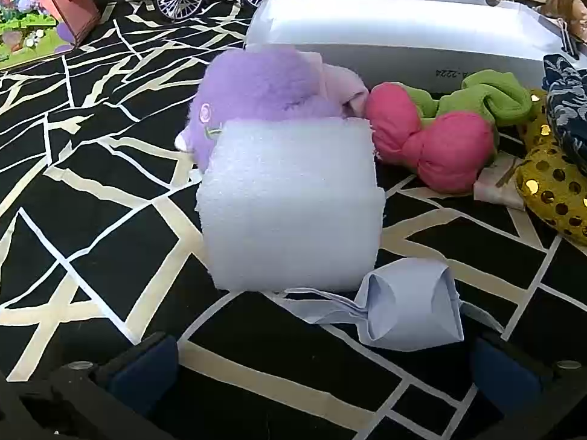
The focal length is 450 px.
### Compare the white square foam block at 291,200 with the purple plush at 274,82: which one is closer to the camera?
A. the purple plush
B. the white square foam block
B

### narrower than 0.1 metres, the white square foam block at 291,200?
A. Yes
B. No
A

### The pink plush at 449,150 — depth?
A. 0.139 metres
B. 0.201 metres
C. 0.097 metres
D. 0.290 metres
B

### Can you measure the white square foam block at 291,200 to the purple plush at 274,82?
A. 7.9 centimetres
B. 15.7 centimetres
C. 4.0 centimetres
A

